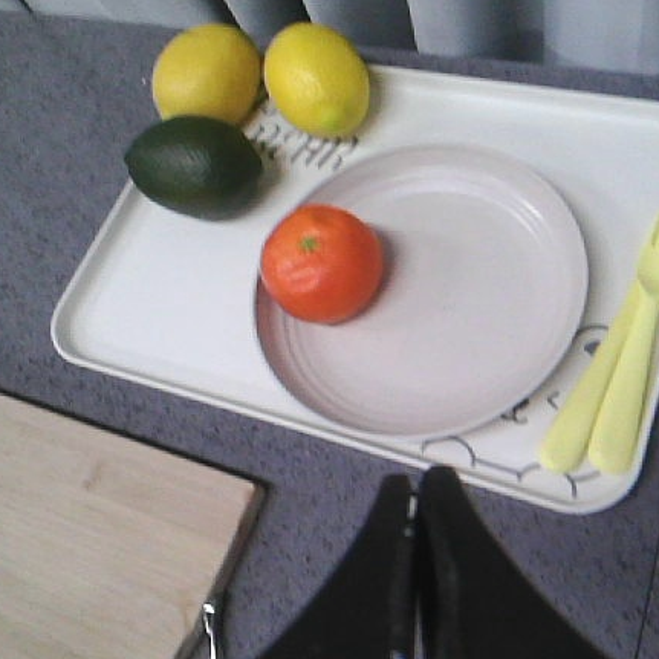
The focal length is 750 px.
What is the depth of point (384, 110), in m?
0.53
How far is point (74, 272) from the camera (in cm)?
52.1
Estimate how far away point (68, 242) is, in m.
0.53
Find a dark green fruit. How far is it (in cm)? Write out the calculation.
Location: (196, 165)
Endpoints: (131, 144), (255, 183)
Size in the image = sqrt((255 - 131)^2 + (183 - 144)^2) = 130 px
Physical size ≈ 8.1 cm
Depth = focal length * physical size / size in the image = 750 * 8.1 / 130 = 46.7 cm
